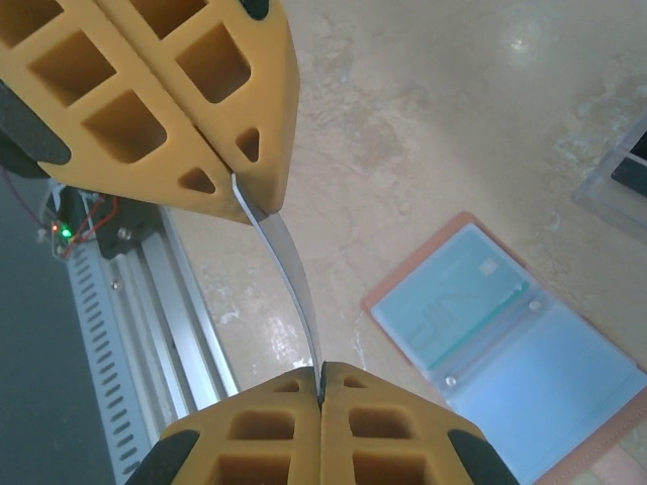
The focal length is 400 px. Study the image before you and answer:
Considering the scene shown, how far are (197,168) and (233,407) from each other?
0.145 feet

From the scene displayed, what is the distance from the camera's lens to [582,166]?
0.28 m

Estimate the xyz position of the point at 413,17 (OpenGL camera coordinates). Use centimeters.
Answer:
(8.6, 20.7, -36.8)

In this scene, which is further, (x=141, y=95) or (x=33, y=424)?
(x=33, y=424)

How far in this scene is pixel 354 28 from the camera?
0.39 m

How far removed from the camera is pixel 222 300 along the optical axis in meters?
0.34

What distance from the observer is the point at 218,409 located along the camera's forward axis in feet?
0.23

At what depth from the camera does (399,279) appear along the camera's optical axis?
29.5 centimetres

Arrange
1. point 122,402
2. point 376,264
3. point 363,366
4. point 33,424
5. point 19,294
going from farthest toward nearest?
point 19,294, point 33,424, point 122,402, point 376,264, point 363,366

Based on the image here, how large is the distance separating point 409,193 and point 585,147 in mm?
127

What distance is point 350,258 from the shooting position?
12.40 inches

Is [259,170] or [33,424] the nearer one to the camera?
[259,170]

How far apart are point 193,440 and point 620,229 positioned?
29.3 cm

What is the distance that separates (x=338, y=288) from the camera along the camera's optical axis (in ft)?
1.02

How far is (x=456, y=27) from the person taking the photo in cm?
34.8

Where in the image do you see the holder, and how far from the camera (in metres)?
(526, 354), 0.249 metres

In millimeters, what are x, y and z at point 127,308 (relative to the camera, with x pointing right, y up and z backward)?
(-181, -64, -372)

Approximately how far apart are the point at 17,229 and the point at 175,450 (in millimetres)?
534
